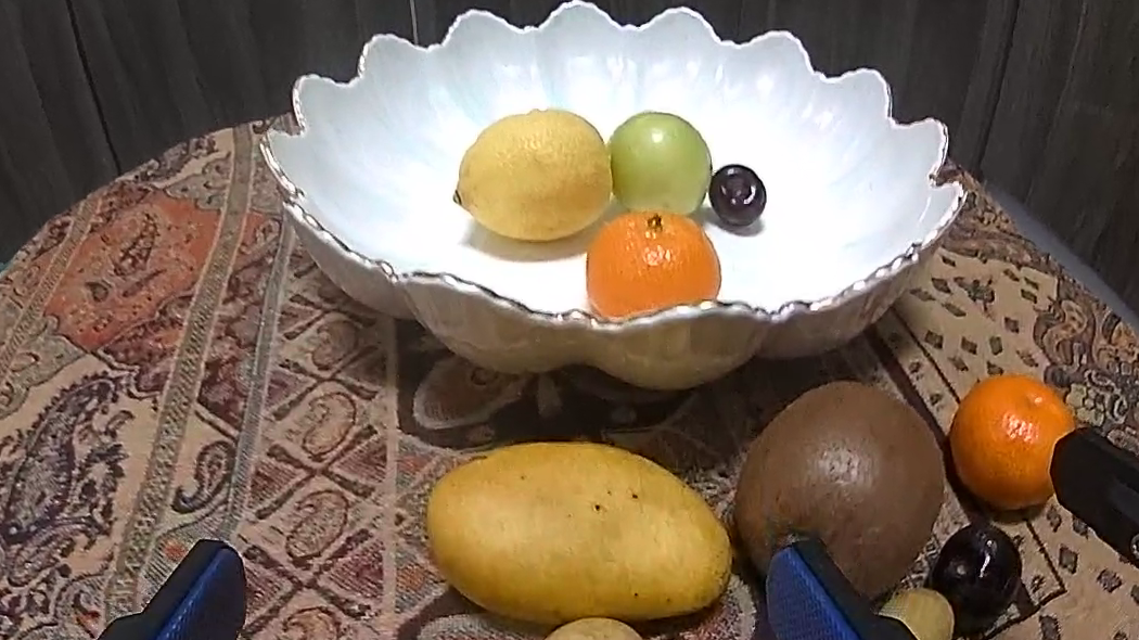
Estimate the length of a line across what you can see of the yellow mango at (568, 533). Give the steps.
Real size ≈ 7.2 cm
Opposite edges: (426, 546), (721, 521)
Size in the image = sqrt((721 - 426)^2 + (546 - 521)^2) = 296 px
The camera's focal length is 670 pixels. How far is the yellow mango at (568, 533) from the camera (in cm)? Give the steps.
Depth = focal length * real size / size in the image = 670 * 7.2 / 296 = 16.3 cm
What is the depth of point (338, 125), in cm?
28.7
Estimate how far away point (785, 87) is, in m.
0.311
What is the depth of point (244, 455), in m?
0.208
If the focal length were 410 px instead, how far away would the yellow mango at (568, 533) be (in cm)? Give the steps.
Depth = focal length * real size / size in the image = 410 * 7.2 / 296 = 10.0 cm
